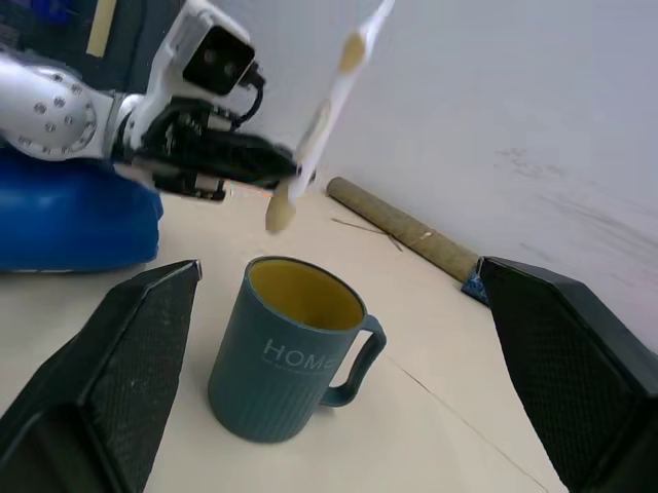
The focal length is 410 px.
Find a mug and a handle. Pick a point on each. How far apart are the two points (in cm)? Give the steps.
Mug: at (289, 362), depth ~ 21.7 cm
Handle: at (339, 395), depth ~ 26.0 cm
Offset in the image plane ~ 4.5 cm
Depth offset = 26.0 - 21.7 = 4.3 cm
Total distance = sqrt(offset in the image plane**2 + depth offset**2) = sqrt(4.5**2 + 4.3**2) = 6.2 cm
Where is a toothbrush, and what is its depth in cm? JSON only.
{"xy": [304, 156], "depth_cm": 24.2}
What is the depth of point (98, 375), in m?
0.057
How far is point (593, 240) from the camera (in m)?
0.665
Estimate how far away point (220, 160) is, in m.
0.248
